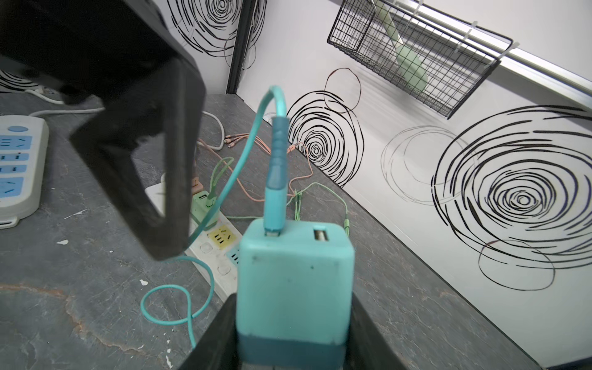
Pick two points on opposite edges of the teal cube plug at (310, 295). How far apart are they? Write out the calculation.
Actual size ≈ 3.9 cm
Edge pixels: (237, 290), (351, 298)
Apparent size = √((351 - 237)² + (298 - 290)²) = 114 px
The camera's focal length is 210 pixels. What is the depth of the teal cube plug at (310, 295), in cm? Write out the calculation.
Distance = focal length · actual size / apparent size = 210 · 3.9 / 114 = 7.2 cm
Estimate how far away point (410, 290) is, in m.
0.461
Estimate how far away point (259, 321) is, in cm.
7.2
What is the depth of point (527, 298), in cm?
47.1
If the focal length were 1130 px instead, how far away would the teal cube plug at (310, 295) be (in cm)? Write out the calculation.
Distance = focal length · actual size / apparent size = 1130 · 3.9 / 114 = 38.7 cm
